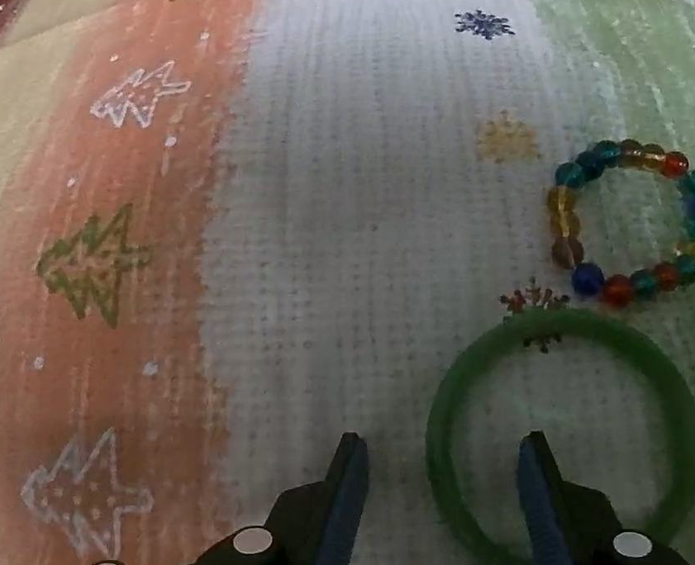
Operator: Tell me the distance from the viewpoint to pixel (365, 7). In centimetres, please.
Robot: Roughly 19.0cm.
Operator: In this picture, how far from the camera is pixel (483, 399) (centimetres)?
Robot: About 12.1cm.
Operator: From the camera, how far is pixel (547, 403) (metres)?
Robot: 0.120m from the camera.
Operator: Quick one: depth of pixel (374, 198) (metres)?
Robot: Pixel (374, 198) sits about 0.148m away.
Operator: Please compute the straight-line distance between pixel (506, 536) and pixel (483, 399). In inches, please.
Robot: roughly 1.4in
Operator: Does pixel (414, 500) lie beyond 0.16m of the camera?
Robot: no
